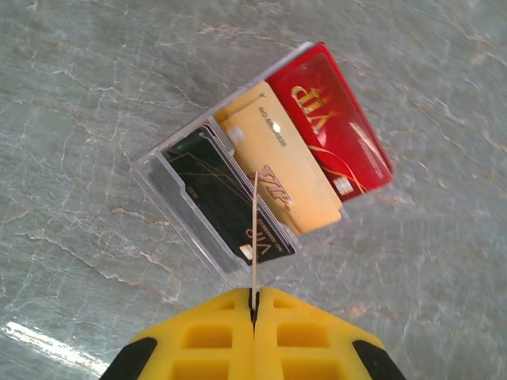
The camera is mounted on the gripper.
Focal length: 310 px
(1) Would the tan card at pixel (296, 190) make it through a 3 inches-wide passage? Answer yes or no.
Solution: yes
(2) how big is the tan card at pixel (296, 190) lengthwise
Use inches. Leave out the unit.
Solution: 3.5
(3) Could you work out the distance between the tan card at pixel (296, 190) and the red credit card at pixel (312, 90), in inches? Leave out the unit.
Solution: 2.3
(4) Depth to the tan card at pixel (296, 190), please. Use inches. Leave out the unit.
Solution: 7.3
